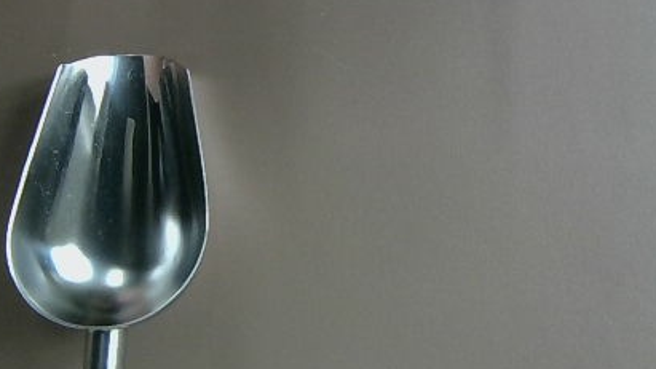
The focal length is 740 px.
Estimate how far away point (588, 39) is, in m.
0.427
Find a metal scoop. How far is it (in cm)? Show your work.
Location: (109, 211)
Edge pixels: (8, 252), (170, 302)
Size in pixels = sqrt((170 - 8)^2 + (302 - 252)^2) = 170 px
Real size ≈ 8.3 cm
Distance from the camera = focal length * real size / size in pixels = 740 * 8.3 / 170 = 36.1 cm
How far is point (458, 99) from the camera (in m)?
0.420
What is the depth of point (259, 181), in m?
0.410
